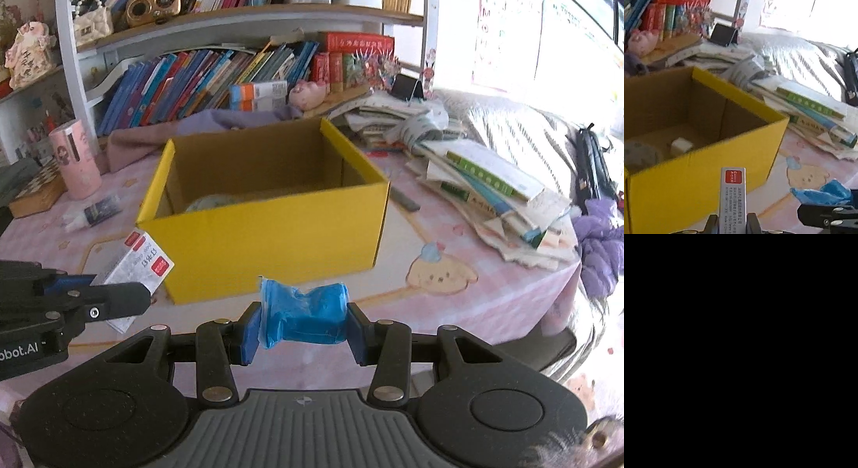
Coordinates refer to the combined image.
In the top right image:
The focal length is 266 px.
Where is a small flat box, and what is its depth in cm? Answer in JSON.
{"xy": [732, 208], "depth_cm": 13.7}
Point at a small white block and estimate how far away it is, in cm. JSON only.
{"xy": [680, 146], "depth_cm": 40.9}
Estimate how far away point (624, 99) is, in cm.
38.7
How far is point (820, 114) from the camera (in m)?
0.57
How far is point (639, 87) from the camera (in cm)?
39.6
